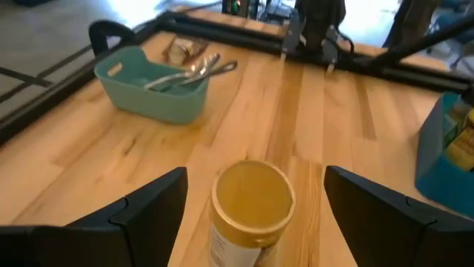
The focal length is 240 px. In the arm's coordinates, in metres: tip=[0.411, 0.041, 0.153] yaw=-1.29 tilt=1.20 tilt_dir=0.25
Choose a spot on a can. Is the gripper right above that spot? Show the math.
Can: at (252, 196)
Where the gripper would land: (247, 236)
Gap right in the picture ≈ 0.006 m
Gap up in the picture ≈ 0.037 m
Picture right, in the arm's axes = (cos(yaw), sin(yaw)) = (cos(-1.29), sin(-1.29)) = (0.277, -0.961)
Picture up, in the arm's axes = (-sin(yaw), cos(yaw)) = (0.961, 0.277)
Move = gap right × picture right + gap up × picture up = 0.006 × (0.277, -0.961) + 0.037 × (0.961, 0.277) = (0.037, 0.004) m
Goal = tip + move = (0.411, 0.041) + (0.037, 0.004) = (0.448, 0.045) m
Length of the move = √(0.037² + 0.004²) = 0.037 m
Lined up (within 0.02 m)? 0.037 ≥ 0.02, so no
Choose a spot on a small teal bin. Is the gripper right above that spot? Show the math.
Small teal bin: at (173, 106)
Where the gripper would land: (247, 236)
Gap right in the picture ≈ -0.091 m
Gap up in the picture ≈ 0.198 m
Picture right, in the arm's axes = (cos(yaw), sin(yaw)) = (cos(-1.29), sin(-1.29)) = (0.277, -0.961)
Picture up, in the arm's axes = (-sin(yaw), cos(yaw)) = (0.961, 0.277)
Move = gap right × picture right + gap up × picture up = -0.091 × (0.277, -0.961) + 0.198 × (0.961, 0.277) = (0.165, 0.142) m
Goal = tip + move = (0.411, 0.041) + (0.165, 0.142) = (0.576, 0.183) m
Length of the move = √(0.165² + 0.142²) = 0.218 m
Lined up (within 0.02 m)? 0.218 ≥ 0.02, so no
